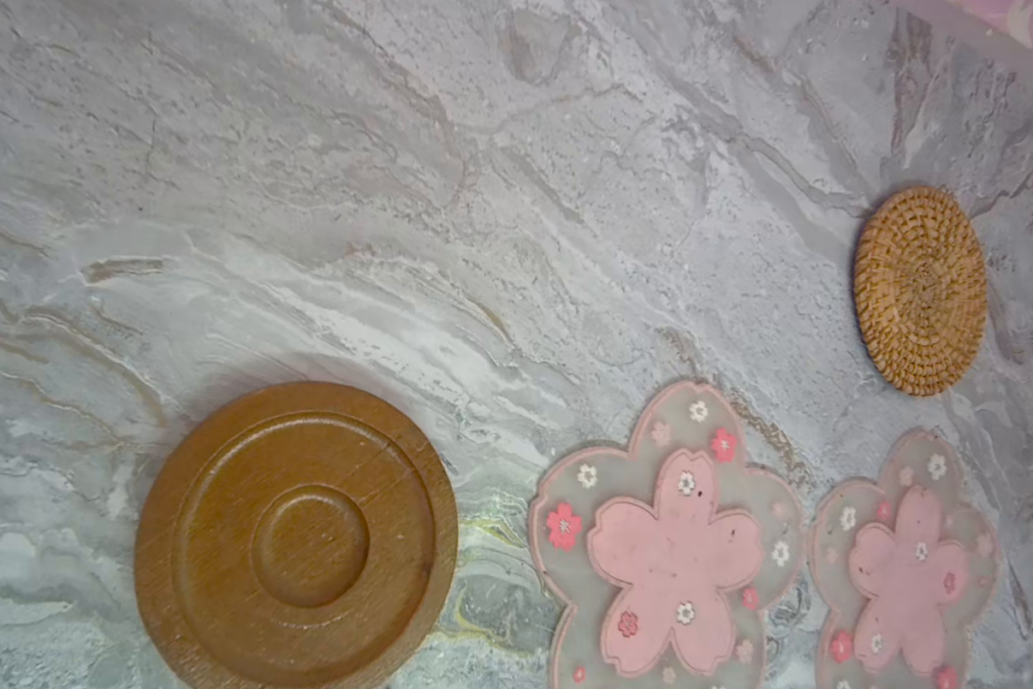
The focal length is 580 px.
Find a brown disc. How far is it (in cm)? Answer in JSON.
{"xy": [294, 560], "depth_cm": 20.5}
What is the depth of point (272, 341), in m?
0.208
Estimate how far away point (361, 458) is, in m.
0.210
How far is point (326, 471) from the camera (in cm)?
20.6
